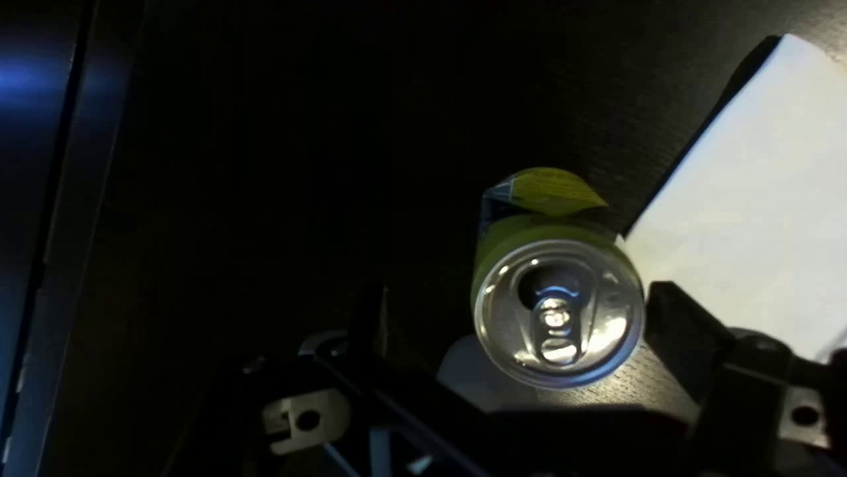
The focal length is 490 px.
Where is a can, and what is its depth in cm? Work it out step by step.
Pixel: (557, 295)
Edges: (473, 314), (620, 248)
Apparent size = √((620 - 473)² + (314 - 248)²) = 161 px
True size ≈ 5.8 cm
Depth = focal length · true size / apparent size = 490 · 5.8 / 161 = 17.7 cm
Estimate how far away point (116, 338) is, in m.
0.367
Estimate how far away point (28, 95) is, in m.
0.714
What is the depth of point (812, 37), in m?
0.241
